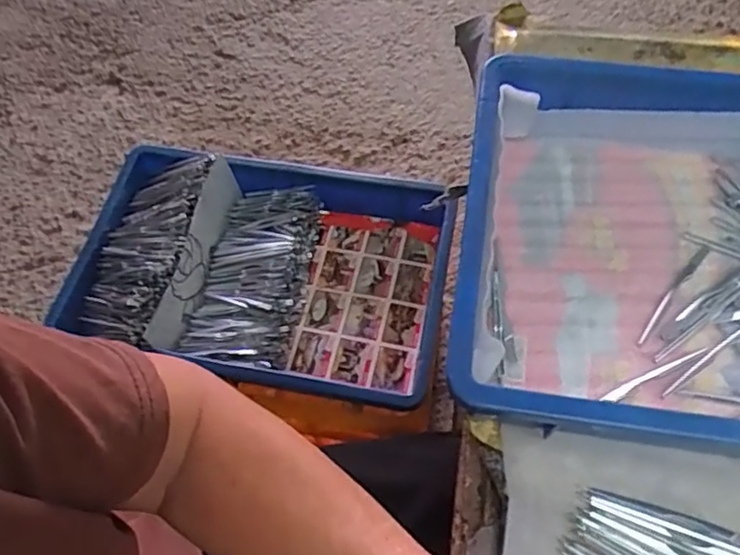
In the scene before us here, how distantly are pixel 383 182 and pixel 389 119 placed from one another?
47.2 centimetres

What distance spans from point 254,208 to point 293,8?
0.720 metres

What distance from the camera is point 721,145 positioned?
504 millimetres

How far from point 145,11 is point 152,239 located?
79.3cm

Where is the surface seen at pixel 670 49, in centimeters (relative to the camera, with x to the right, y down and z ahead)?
(27.6, -20.9, 57.4)

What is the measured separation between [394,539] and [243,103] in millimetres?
1054

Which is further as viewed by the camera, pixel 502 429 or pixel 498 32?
pixel 498 32

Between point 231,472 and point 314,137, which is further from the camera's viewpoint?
point 314,137

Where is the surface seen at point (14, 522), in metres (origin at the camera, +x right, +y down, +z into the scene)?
(-0.125, 0.086, 0.220)

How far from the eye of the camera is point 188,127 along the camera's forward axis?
1.183 m

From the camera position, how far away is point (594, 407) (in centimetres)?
35.0

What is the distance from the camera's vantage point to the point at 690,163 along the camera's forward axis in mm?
509

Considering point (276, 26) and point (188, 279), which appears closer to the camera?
point (188, 279)

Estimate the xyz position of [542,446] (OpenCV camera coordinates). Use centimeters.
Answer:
(11.2, 11.0, 40.6)

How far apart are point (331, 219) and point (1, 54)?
85.1 centimetres

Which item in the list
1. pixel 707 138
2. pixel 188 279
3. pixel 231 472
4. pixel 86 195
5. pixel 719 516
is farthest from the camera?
pixel 86 195

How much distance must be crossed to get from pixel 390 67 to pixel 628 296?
923 mm

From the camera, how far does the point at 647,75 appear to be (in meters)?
0.473

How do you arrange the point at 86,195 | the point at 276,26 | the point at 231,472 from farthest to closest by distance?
the point at 276,26, the point at 86,195, the point at 231,472

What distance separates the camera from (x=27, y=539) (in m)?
0.225

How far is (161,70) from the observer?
1216 millimetres

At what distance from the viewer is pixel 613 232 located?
1.577 feet

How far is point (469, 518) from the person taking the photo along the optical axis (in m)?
0.409
